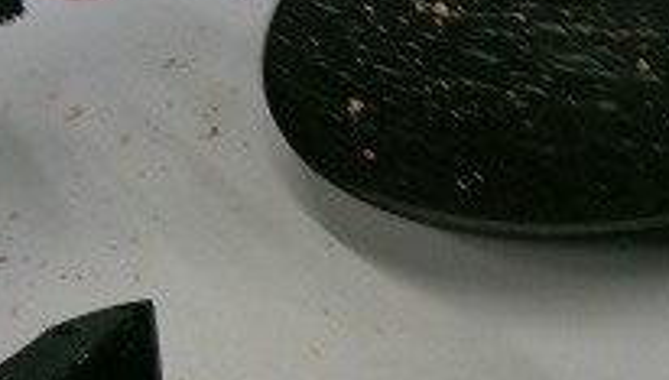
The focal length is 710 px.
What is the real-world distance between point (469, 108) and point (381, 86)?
0.101 ft

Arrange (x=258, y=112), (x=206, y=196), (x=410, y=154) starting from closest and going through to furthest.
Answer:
1. (x=410, y=154)
2. (x=206, y=196)
3. (x=258, y=112)

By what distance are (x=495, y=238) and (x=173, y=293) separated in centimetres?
9.3

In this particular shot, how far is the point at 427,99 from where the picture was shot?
0.208m

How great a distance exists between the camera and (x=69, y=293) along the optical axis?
223mm

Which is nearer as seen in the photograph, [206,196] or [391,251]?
[391,251]

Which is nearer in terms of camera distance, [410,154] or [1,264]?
[410,154]

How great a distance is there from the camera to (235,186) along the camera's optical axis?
23.1 cm

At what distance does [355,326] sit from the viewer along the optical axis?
176mm

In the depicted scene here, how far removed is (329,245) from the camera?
0.652 feet

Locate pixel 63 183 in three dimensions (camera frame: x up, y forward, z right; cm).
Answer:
(0.1, 26.5, -9.3)

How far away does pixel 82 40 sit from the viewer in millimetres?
337

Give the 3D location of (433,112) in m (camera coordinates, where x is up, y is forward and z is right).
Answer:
(0.022, 0.202, 0.029)

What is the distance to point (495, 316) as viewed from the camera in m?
0.163

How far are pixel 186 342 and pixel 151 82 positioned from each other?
13.2 centimetres

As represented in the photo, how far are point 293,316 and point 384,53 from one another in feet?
0.303

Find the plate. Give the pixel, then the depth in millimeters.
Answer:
[660, 50], 191 millimeters

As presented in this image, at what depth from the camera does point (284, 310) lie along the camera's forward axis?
189mm
